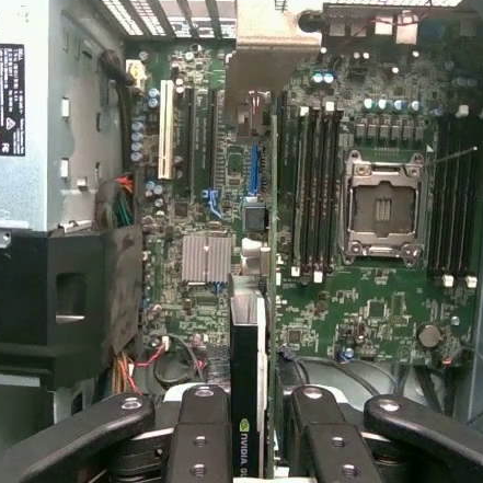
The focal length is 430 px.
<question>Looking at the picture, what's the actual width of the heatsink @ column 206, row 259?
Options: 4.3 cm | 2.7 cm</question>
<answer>4.3 cm</answer>
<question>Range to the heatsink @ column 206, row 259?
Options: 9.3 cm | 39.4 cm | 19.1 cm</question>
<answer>39.4 cm</answer>
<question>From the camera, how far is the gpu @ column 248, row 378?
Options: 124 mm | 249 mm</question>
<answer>124 mm</answer>
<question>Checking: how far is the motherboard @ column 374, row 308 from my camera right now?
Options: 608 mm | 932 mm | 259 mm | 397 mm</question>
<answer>397 mm</answer>
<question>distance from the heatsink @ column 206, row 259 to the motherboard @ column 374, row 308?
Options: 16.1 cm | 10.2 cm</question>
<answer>16.1 cm</answer>
